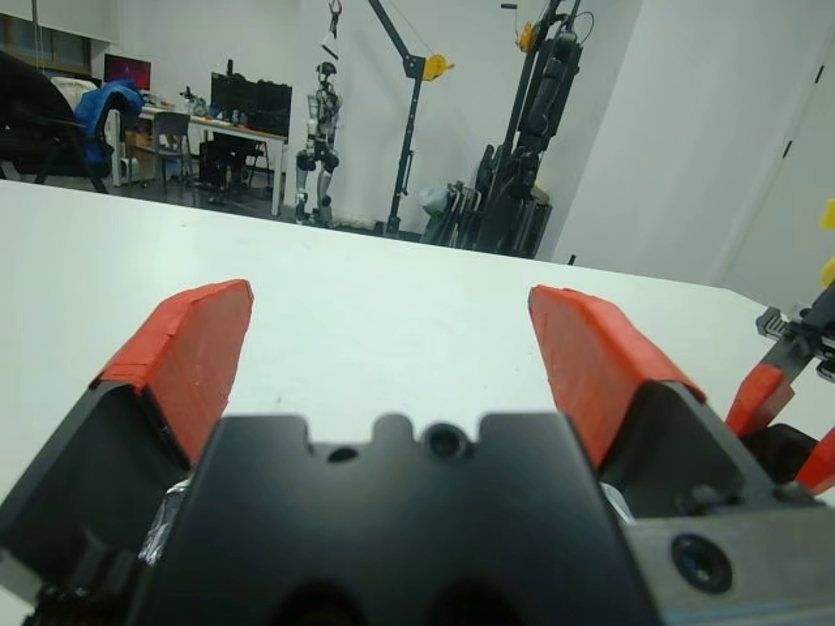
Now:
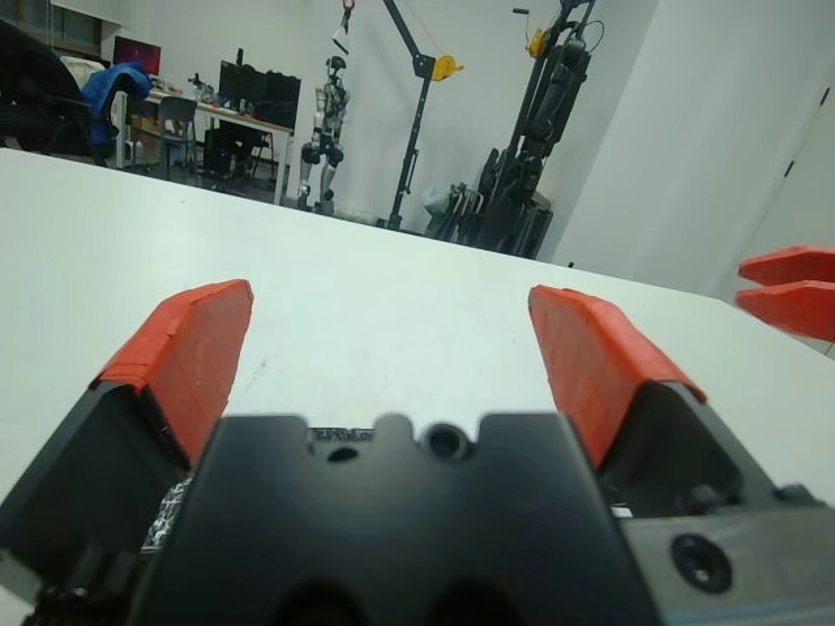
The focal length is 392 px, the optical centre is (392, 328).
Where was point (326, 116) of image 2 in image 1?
[320, 122]
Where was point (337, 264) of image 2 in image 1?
[336, 278]
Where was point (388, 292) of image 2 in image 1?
[389, 305]
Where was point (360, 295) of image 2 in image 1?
[361, 310]
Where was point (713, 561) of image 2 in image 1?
on the gripper
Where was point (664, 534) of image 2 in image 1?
on the gripper
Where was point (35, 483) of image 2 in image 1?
on the gripper
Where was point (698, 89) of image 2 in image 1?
[692, 74]
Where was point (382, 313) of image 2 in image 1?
[385, 328]
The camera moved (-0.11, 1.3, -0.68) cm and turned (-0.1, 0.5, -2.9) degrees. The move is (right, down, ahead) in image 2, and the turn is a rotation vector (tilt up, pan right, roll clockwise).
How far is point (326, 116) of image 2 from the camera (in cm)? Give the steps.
In image 1: (320, 122)
Lens distortion: small
Without the rotation = (320, 122) rotated by (0.1, -0.5, 2.9) degrees = (327, 117)
Parallax in x = 327 - 326 = 1 px, too small to triangulate
Estimated depth ≈ 246.5 cm
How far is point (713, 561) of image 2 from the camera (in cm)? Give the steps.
In image 1: it moves with the camera, so can't triangulate
Estimated depth ≈ 4.6 cm
